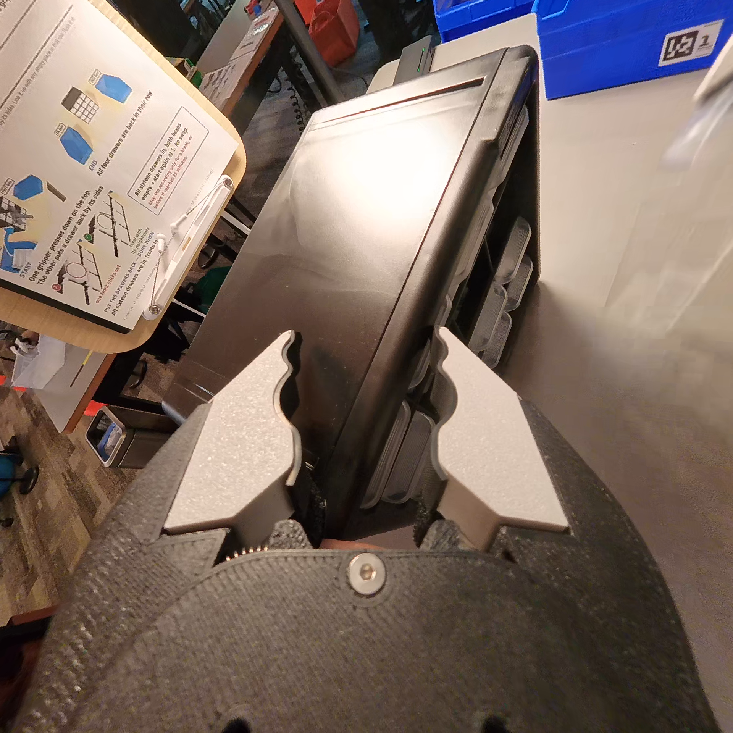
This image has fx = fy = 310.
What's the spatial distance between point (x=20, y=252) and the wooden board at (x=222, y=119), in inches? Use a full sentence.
The real-world distance between point (x=20, y=252) and the wooden board at (x=222, y=119) is approximately 11.0 in.

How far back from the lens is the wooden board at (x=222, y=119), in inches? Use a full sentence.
The range from the camera to the wooden board at (x=222, y=119) is 15.8 in.

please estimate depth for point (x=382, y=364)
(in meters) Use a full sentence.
The distance between the lens and point (x=382, y=364) is 0.134 m.

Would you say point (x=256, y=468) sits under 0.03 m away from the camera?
No

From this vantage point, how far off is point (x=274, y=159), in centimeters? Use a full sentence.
In camera coordinates, point (x=274, y=159) has a depth of 264.3 cm.

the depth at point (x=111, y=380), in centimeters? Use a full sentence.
In camera coordinates, point (x=111, y=380) has a depth of 138.1 cm.

